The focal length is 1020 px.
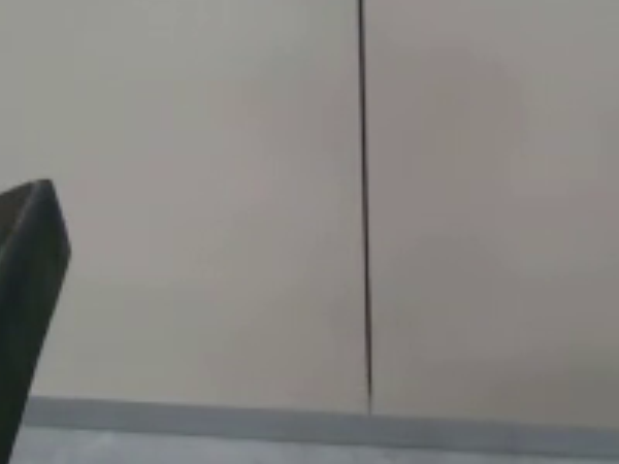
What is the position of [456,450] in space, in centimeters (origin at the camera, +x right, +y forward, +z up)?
(12.8, 85.6, -18.9)

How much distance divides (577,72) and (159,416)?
49.4cm

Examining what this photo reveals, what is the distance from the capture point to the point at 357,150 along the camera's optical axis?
1.981 ft

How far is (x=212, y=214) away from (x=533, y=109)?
215 mm

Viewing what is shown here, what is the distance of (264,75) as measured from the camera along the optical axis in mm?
576

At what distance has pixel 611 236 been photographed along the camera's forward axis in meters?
0.63

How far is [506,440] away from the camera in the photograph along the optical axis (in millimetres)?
844

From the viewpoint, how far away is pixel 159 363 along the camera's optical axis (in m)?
0.75

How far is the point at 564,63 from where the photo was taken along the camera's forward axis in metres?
0.55

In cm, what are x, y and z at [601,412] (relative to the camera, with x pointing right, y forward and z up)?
(22.2, 74.2, -13.7)

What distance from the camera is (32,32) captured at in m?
0.57

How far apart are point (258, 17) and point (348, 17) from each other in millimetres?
49

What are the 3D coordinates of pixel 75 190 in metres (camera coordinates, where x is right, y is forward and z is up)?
(-0.148, 0.648, 0.026)

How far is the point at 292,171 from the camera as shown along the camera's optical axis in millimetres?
620

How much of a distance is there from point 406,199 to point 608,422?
266mm

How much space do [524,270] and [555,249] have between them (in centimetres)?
2.7

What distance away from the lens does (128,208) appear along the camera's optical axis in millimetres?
653

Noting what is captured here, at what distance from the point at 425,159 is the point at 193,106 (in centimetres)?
14.1
